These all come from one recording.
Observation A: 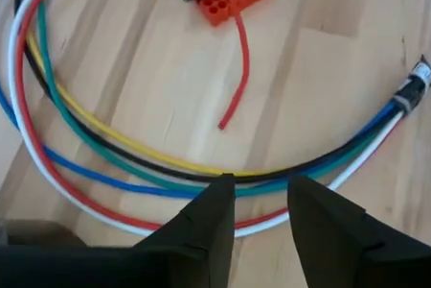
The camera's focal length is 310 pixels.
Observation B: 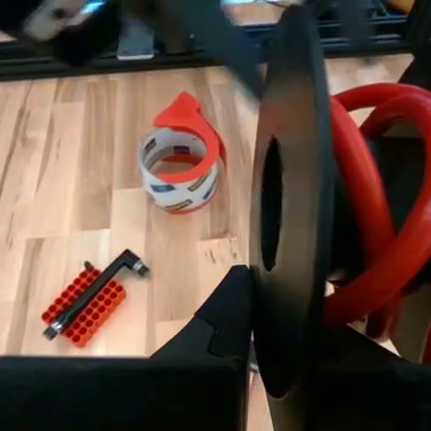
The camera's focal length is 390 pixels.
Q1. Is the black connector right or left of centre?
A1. left

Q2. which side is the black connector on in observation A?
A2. right

